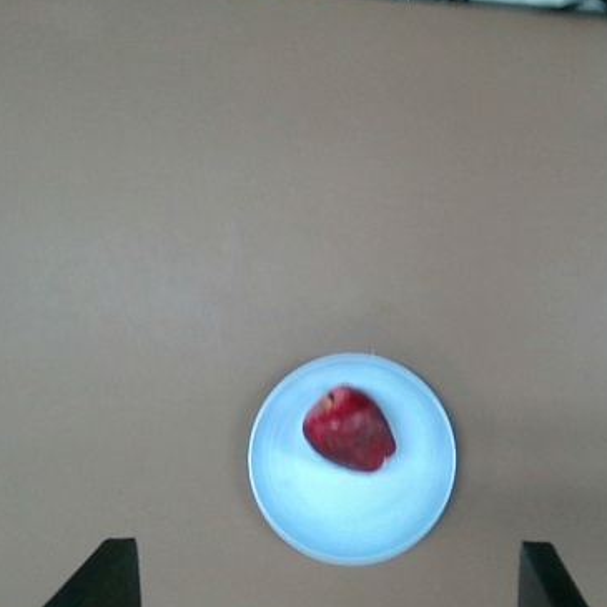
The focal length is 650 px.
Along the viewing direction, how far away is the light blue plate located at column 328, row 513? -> 0.641 m
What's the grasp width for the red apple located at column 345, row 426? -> 0.081 m
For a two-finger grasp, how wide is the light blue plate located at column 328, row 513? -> 0.201 m
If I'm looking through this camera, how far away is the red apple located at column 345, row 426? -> 0.577 m
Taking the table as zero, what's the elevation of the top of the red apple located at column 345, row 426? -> 0.070 m
